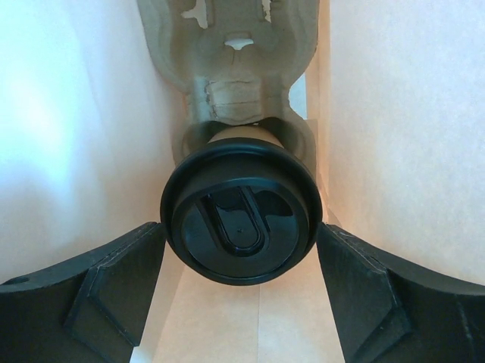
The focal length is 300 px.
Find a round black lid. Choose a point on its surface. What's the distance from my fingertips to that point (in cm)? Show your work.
Where the fingertips would meet: at (235, 218), depth: about 14.9 cm
Round black lid: at (241, 206), depth: about 13.2 cm
Ahead = object depth - fingertip depth = 13.2 - 14.9 = -1.7 cm
Right of the fingertips: about 0.3 cm
Down from the fingertips: about -0.7 cm
Distance = sqrt(ahead^2 + right^2 + down^2) = sqrt((-1.7)^2 + 0.3^2 + (-0.7)^2) = 1.9 cm
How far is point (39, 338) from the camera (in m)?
0.062
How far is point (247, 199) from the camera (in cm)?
13.0
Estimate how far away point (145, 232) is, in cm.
12.8
